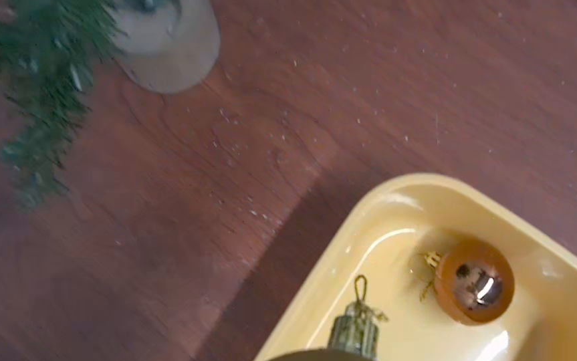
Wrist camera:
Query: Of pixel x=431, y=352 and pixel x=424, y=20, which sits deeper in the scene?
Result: Pixel x=424, y=20.
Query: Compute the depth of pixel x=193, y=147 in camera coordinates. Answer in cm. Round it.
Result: 34 centimeters.
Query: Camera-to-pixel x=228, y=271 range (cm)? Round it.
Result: 31 centimeters.
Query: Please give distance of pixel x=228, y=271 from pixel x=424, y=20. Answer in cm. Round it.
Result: 23 centimeters.
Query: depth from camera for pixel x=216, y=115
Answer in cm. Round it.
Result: 34 centimeters.
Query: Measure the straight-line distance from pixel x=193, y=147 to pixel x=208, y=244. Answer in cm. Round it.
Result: 7 centimeters.
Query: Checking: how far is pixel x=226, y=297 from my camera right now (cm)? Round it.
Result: 31 centimeters.
